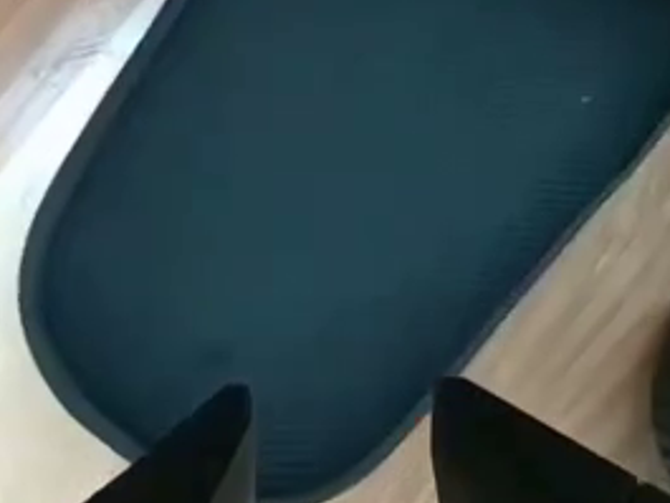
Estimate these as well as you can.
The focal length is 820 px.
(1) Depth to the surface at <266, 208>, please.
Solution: 16.5 cm
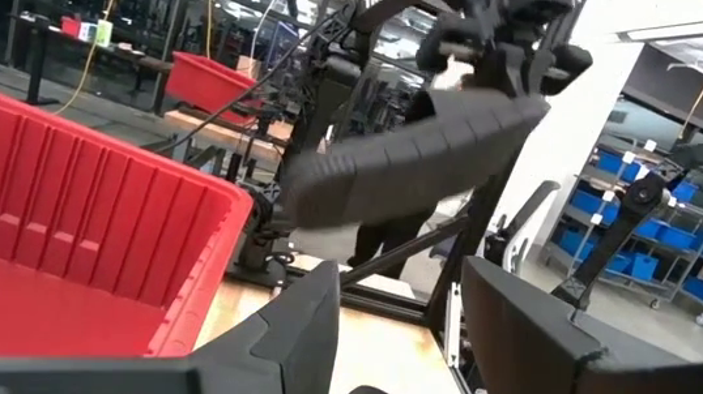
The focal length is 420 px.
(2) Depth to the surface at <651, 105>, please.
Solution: 525.3 cm
